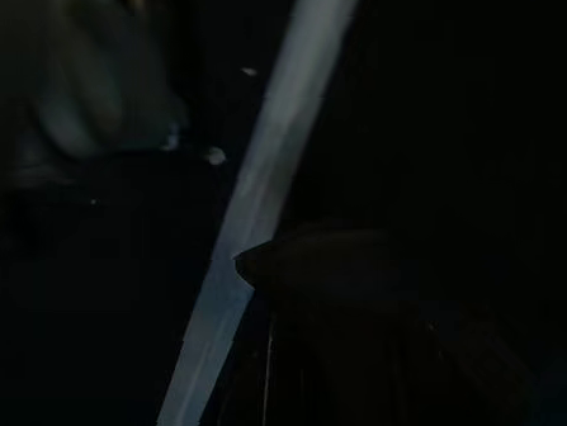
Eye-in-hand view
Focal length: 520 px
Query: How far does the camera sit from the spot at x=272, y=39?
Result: 56.5 cm.
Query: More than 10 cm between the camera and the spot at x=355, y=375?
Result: No.
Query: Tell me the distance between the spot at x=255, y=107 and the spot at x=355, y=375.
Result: 52.7 cm.
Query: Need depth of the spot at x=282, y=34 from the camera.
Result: 56.4 cm.
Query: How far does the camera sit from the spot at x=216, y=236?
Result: 61.5 cm.
